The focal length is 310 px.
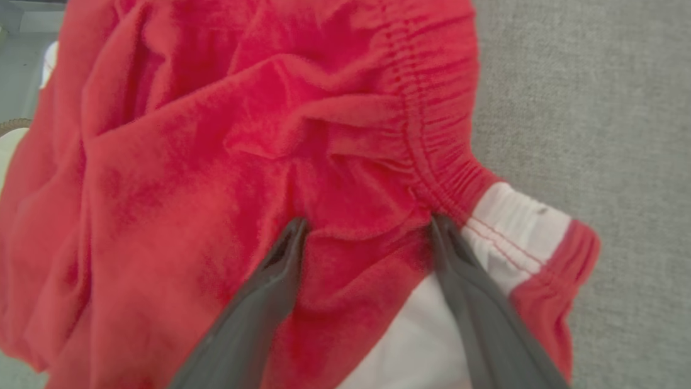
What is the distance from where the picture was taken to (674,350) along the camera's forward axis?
77 millimetres

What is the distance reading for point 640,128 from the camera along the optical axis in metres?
0.090

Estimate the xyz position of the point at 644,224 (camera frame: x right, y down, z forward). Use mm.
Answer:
(91, 9, 84)

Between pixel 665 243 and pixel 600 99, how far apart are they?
4.9 cm

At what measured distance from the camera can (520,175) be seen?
0.301ft

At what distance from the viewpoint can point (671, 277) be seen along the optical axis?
0.263 feet

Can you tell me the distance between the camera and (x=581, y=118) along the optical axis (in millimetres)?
93

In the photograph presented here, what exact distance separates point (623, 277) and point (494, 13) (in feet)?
0.313

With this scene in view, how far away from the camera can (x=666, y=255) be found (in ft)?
0.267

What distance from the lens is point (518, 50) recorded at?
10.1 centimetres

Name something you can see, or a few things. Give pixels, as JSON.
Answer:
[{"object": "crumpled red garment", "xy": [246, 135]}]

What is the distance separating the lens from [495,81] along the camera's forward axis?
0.326 feet

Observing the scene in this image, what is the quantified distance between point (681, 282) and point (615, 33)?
84 mm

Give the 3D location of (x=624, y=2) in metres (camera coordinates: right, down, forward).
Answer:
(0.097, -0.068, 0.100)

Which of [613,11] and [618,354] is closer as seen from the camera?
[618,354]

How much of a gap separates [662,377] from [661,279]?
29 millimetres
